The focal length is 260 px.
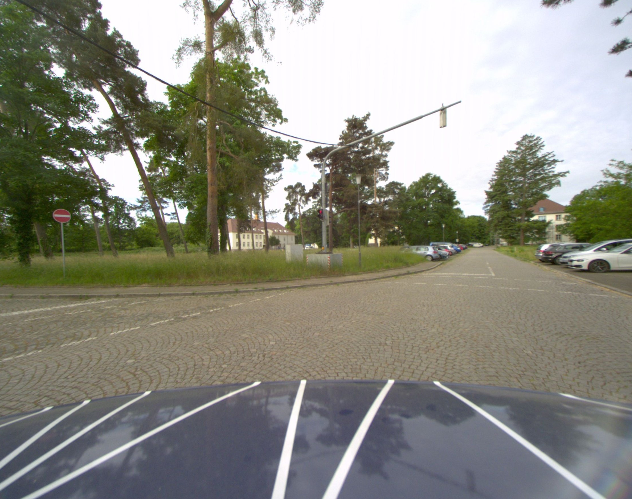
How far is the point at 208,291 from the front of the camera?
9.92 meters

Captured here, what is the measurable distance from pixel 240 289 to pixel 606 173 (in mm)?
28404

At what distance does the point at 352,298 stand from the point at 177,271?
24.8 ft

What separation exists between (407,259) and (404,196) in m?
55.8

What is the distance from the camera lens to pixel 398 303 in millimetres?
7332

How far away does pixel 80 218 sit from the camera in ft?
54.3

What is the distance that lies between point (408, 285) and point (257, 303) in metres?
6.07

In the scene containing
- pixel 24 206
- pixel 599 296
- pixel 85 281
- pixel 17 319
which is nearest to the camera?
pixel 17 319

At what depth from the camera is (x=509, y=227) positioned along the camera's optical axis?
7329cm

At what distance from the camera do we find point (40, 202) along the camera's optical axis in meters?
15.2

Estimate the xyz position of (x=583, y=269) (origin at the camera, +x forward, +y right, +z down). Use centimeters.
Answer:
(1358, 1326, 100)

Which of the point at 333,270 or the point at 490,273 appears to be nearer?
the point at 333,270

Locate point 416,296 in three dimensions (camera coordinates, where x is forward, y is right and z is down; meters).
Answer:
(8.39, 3.15, 1.49)

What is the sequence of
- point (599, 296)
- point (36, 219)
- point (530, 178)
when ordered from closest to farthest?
point (599, 296) → point (36, 219) → point (530, 178)

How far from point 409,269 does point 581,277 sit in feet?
24.5

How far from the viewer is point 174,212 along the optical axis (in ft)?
175

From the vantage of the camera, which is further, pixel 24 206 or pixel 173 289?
pixel 24 206

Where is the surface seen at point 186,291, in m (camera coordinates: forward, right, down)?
(9.91, -5.09, 1.64)

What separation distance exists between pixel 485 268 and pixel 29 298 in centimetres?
2265

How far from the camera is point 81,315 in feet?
22.0

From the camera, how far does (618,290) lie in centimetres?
916

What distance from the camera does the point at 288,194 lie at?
78.6m

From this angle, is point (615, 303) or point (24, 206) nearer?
point (615, 303)
